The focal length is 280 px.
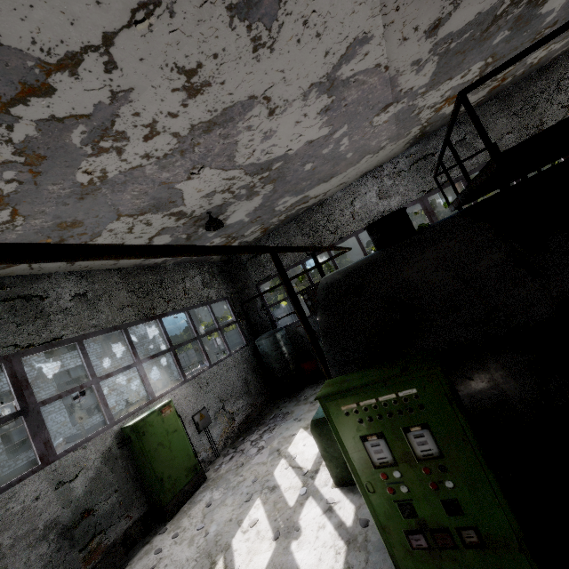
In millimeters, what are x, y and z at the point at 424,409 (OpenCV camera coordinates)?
(1348, 1202, 2738)

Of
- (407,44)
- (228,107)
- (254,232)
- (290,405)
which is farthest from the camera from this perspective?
(254,232)

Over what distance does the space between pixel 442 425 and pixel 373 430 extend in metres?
0.65

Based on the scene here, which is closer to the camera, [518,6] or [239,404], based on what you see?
[518,6]

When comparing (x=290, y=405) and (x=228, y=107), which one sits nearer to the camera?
(x=228, y=107)

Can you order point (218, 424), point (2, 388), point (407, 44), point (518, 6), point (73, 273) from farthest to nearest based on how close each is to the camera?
point (2, 388)
point (218, 424)
point (73, 273)
point (518, 6)
point (407, 44)

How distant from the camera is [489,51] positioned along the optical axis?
659 cm

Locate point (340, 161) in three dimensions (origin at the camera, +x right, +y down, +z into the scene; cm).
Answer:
(176, -385, 889)

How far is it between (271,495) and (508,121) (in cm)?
1282

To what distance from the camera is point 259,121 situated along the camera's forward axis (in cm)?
538

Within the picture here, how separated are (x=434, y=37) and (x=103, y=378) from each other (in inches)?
416

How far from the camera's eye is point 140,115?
4.10 meters

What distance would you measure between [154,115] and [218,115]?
3.43 ft

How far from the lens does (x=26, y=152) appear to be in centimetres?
387

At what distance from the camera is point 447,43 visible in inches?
222

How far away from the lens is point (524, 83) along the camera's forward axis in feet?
29.5

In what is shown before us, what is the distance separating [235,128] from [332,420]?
509 centimetres

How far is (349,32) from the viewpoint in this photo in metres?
4.34

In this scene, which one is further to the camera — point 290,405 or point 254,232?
point 254,232

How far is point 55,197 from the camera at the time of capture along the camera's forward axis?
4930 mm

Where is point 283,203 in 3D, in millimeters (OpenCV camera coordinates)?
(-48, -2911, 10180)

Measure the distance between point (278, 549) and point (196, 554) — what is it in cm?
190

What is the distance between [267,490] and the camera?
249 inches
